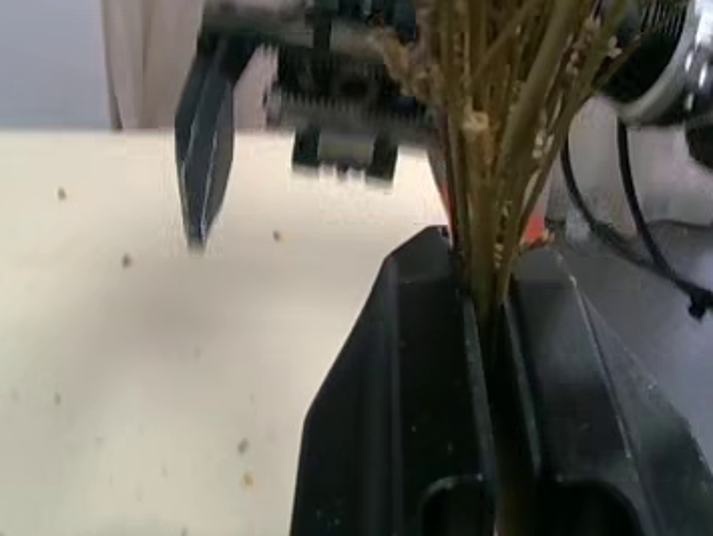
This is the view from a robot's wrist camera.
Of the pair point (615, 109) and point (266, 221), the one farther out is point (266, 221).
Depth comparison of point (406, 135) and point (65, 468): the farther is point (65, 468).
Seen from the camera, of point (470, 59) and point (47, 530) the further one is point (47, 530).
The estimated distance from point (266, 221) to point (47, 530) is 0.253m.
